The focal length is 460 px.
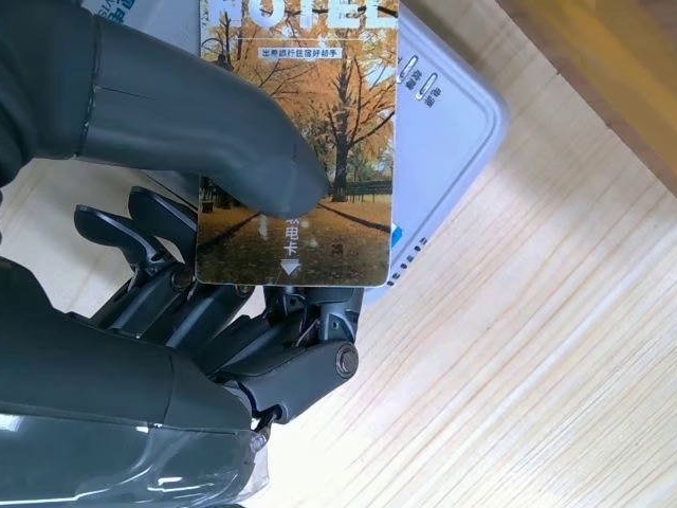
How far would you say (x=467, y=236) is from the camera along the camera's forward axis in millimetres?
195

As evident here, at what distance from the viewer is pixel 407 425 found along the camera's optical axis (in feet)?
0.710

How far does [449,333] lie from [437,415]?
0.042 m

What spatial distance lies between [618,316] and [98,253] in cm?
23.4

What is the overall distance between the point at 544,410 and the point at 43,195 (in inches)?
9.68

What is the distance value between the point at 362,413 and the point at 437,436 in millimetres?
40

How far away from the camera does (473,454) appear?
8.92 inches

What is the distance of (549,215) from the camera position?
0.649ft

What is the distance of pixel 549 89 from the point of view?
0.185 meters

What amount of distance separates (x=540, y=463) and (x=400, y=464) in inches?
2.87

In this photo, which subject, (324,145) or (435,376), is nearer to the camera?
(324,145)

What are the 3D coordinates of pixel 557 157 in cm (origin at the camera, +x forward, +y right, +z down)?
(19.2, 9.0, -4.0)

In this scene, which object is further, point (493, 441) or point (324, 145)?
point (493, 441)

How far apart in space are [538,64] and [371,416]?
0.543 ft

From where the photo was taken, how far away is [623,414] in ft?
0.757

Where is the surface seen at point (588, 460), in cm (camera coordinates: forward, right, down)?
(23.7, 12.8, 10.6)

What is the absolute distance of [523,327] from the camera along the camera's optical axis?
0.210 metres

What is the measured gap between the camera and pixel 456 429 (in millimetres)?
221

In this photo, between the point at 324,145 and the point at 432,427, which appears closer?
the point at 324,145

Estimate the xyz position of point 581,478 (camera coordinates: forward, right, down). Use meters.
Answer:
(0.240, 0.126, 0.117)

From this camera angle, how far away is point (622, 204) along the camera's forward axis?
20.0 cm
